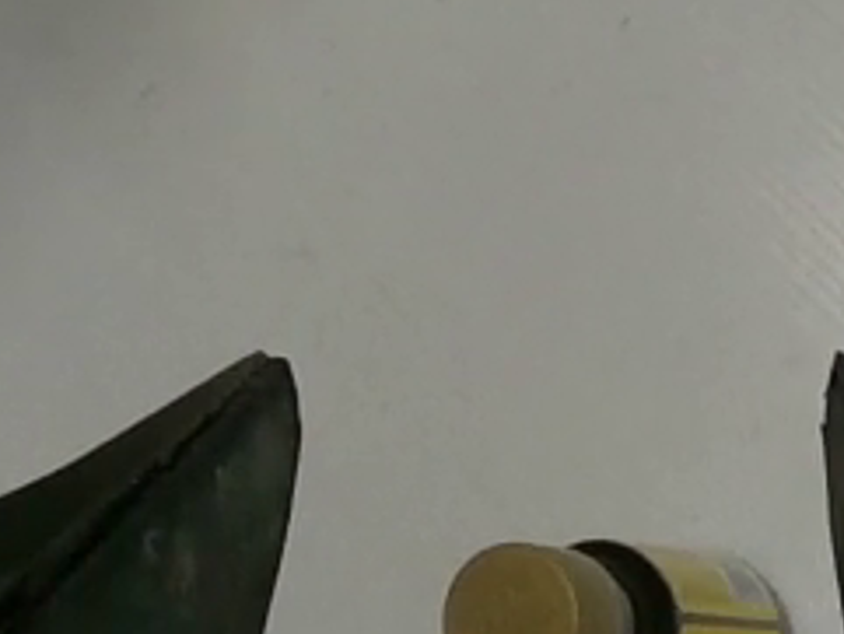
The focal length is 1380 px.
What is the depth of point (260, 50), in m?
0.505
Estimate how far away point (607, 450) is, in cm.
41.9
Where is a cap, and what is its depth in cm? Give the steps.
Location: (534, 611)
Edge pixels: (446, 621), (632, 621)
Size in pixels = 632 − 446 = 186 px
Physical size ≈ 3.7 cm
Depth = focal length × physical size ÷ size in pixels = 1380 × 3.7 ÷ 186 = 27.5 cm
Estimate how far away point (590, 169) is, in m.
0.447
